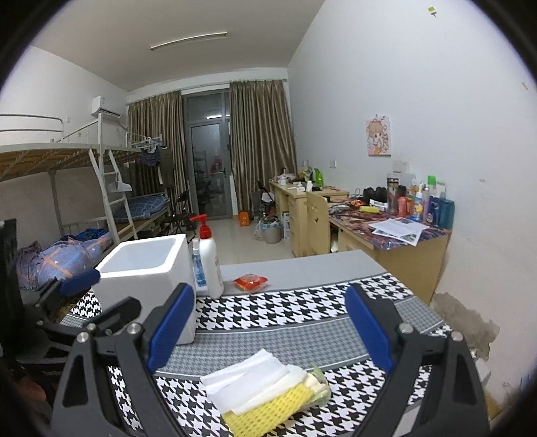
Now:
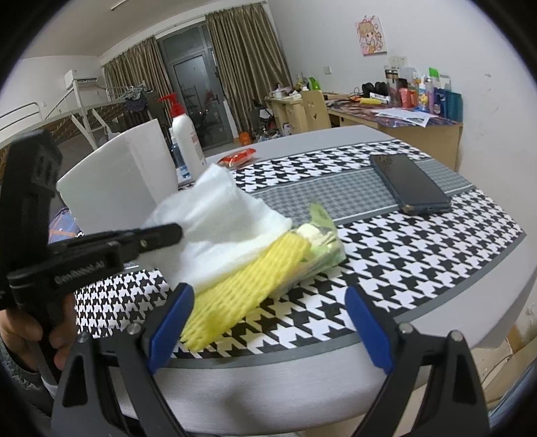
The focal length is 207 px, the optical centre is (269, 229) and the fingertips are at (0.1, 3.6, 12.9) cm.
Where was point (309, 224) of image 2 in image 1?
[311, 374]
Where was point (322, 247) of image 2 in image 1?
[318, 394]
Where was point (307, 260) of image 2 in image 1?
[308, 401]
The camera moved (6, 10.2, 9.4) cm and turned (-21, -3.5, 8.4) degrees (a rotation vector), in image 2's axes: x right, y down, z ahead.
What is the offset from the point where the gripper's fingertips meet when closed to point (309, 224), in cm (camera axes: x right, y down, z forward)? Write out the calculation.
Match in image 1: (311, 374)
Lens distortion: too large to triangulate
Depth ≈ 19.2 cm
Right of the camera = (x - centre x) · depth / focal length = (309 - 269) · 19.2 / 207 = 3.7 cm
Down from the camera = (y - centre y) · depth / focal length = (224 - 229) · 19.2 / 207 = -0.5 cm
Offset = (right, down, depth) - fingertips = (3.7, -0.5, 19.2) - (0.1, 3.6, 12.9) = (3.6, -4.1, 6.3) cm
Would the fingertips close on that exact spot? no
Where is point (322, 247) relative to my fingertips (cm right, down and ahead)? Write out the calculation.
Match in image 1: (318, 394)
Lens distortion: too large to triangulate
Depth ≈ 15.6 cm
Right of the camera = (x - centre x) · depth / focal length = (322 - 269) · 15.6 / 207 = 4.0 cm
Down from the camera = (y - centre y) · depth / focal length = (247 - 229) · 15.6 / 207 = 1.4 cm
Offset = (right, down, depth) - fingertips = (4.0, 1.4, 15.6) - (0.1, 3.6, 12.9) = (3.9, -2.2, 2.7) cm
Would the fingertips close on that exact spot? no
